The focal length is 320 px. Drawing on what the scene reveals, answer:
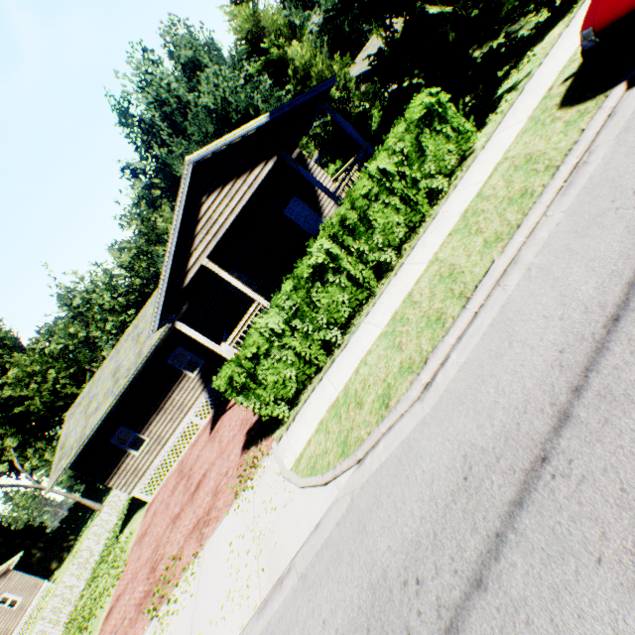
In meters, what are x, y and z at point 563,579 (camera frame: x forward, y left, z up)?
(2.41, -1.87, -2.00)

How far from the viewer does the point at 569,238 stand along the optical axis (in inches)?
170

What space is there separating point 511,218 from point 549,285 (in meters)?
1.85

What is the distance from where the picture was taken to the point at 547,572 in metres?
2.51

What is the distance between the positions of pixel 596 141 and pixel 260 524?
29.5ft

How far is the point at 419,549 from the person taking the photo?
346 cm

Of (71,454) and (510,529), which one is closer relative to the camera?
(510,529)

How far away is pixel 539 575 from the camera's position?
2.54 m

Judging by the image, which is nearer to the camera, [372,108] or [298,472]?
[298,472]

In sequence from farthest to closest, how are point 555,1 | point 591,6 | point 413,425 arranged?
point 555,1, point 591,6, point 413,425

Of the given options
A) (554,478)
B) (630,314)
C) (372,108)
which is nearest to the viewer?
(554,478)

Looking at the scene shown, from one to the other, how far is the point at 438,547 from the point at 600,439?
6.17 feet

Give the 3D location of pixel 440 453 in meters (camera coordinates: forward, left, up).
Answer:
(3.96, -1.53, -1.70)

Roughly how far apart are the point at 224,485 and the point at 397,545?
727 cm

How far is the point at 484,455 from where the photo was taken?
11.5 ft

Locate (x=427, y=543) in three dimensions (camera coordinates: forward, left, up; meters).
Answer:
(3.43, -1.18, -2.44)

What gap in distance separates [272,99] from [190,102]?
13.0 meters

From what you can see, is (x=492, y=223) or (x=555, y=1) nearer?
(x=492, y=223)

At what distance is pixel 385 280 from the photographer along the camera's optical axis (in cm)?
858

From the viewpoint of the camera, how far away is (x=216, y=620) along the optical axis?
571 centimetres

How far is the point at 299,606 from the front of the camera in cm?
436

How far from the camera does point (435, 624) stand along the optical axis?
9.58 ft

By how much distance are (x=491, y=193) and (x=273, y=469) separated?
7.66 metres
